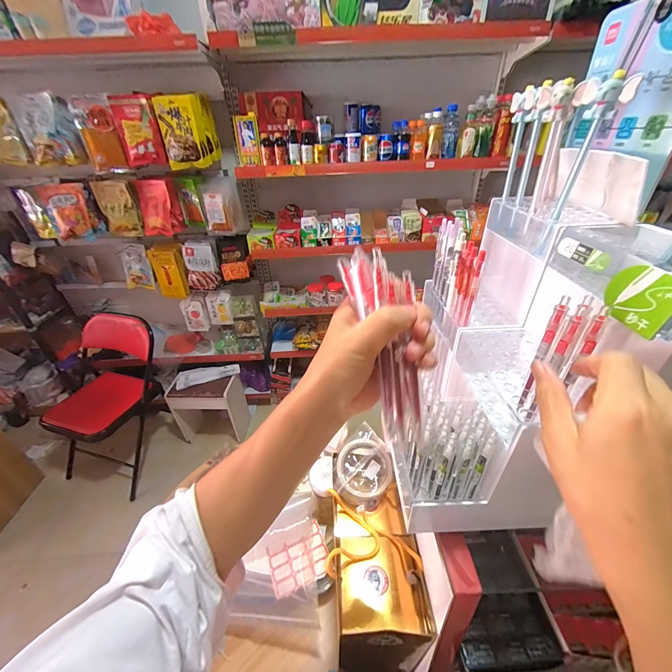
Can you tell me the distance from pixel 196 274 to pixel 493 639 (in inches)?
61.11

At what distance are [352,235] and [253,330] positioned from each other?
71.0cm

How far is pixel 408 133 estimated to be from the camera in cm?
122.5

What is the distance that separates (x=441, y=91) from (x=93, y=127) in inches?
62.24

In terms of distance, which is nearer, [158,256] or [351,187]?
[158,256]

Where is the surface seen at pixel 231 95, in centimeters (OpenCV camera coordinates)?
(-45.7, -104.9, 132.9)

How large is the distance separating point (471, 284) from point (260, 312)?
4.405 ft

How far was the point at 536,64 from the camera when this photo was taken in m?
1.159

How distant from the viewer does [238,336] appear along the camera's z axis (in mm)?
1644

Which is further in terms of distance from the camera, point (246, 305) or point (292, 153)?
point (246, 305)

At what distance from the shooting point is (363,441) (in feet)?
1.798

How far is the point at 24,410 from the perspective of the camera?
1783mm

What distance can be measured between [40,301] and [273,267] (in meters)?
1.233

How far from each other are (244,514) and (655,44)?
1.847 feet

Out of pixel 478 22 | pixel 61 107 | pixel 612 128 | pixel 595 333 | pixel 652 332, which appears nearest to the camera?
pixel 652 332

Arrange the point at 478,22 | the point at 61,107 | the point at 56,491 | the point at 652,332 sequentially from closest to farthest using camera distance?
1. the point at 652,332
2. the point at 478,22
3. the point at 61,107
4. the point at 56,491

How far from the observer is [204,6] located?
1043mm

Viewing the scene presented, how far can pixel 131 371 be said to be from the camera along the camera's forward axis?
173.6 centimetres

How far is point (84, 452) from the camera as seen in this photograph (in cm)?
153.8

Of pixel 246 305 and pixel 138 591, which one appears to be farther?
pixel 246 305

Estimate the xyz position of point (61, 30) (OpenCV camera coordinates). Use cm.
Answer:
(-123.9, -138.0, 137.9)

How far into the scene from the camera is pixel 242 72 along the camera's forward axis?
4.197 feet

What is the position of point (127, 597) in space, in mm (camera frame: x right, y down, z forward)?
(-152, 190, 222)
